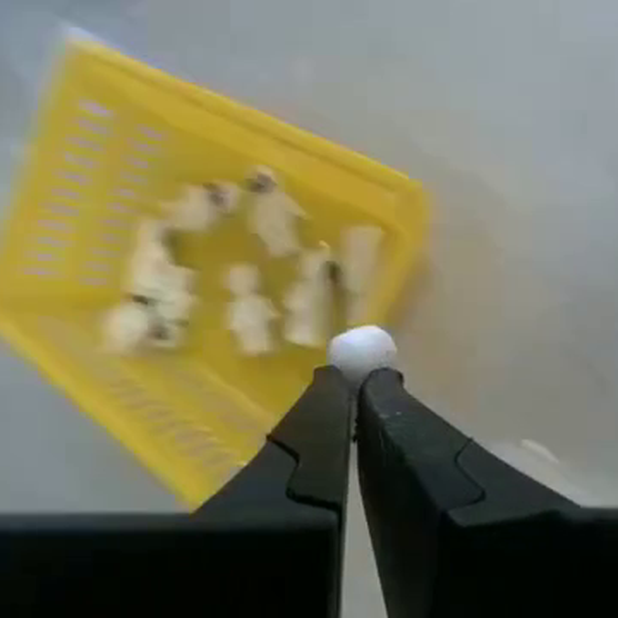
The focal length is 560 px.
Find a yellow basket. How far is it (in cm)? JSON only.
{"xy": [138, 134], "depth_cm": 21.7}
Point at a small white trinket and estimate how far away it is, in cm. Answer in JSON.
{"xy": [253, 311], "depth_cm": 20.3}
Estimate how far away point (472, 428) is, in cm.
17.9
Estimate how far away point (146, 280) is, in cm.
22.0
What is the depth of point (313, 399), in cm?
9.0
